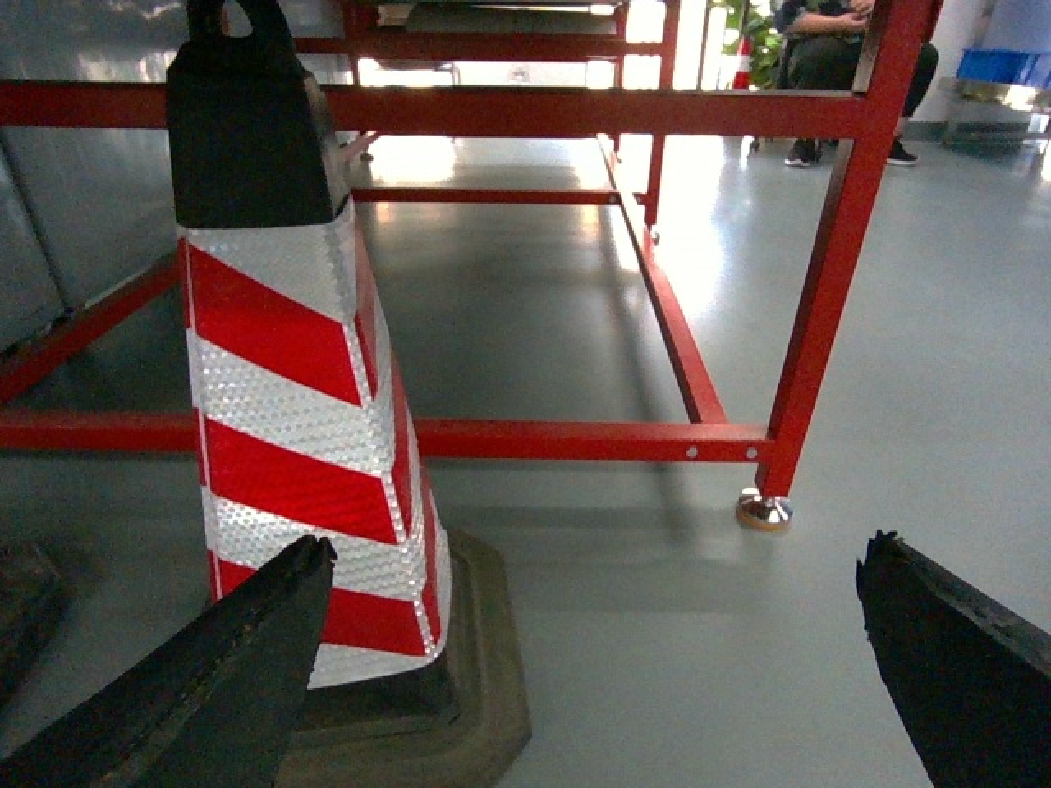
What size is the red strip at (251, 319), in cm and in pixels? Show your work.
True size ≈ 12.4 cm
Opposite edges: (191, 288), (352, 372)
Size in pixels = √((352 - 191)² + (372 - 288)²) = 182 px
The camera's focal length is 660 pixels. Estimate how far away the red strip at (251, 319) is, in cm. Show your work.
Depth = focal length · true size / size in pixels = 660 · 12.4 / 182 = 45.0 cm
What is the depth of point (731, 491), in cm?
103.8
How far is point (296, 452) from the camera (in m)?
0.517
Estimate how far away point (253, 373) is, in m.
0.487
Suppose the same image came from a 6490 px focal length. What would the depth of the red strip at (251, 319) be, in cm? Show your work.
Depth = focal length · true size / size in pixels = 6490 · 12.4 / 182 = 442.2 cm
